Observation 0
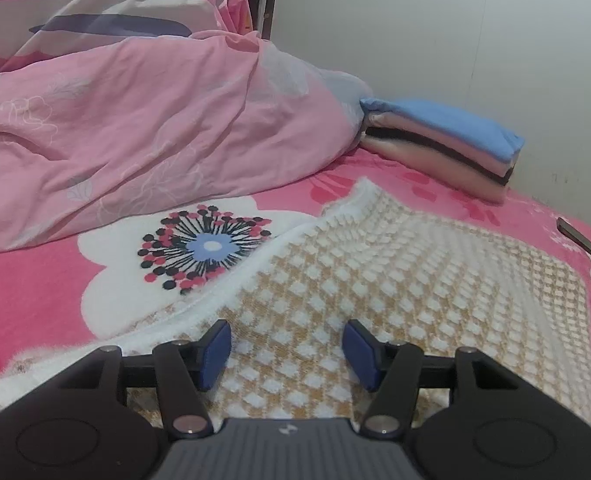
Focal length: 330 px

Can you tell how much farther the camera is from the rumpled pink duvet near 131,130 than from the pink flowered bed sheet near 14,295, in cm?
Approximately 14 centimeters
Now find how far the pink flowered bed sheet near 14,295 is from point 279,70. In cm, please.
Approximately 45 centimeters
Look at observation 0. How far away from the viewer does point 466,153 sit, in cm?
Approximately 47 centimeters
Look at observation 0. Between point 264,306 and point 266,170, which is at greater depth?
Point 266,170
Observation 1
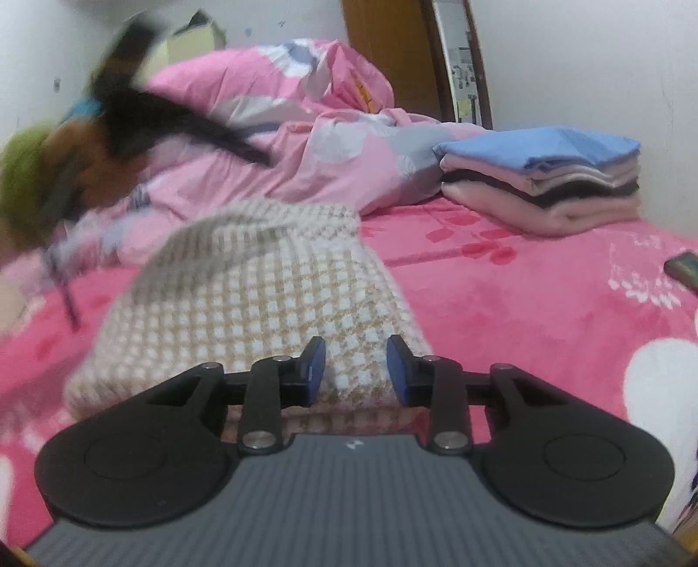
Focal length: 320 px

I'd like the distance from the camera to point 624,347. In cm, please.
Approximately 15 centimeters
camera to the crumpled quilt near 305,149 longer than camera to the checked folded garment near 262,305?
Yes
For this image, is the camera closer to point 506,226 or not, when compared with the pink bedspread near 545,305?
No
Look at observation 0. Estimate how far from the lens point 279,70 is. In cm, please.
Approximately 45 centimeters
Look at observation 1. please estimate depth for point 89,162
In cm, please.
Approximately 18 centimeters
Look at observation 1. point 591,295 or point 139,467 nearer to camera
Point 139,467
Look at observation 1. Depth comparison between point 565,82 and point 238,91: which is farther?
Point 565,82
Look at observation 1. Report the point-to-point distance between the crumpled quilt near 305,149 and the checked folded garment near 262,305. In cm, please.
Approximately 49 centimeters
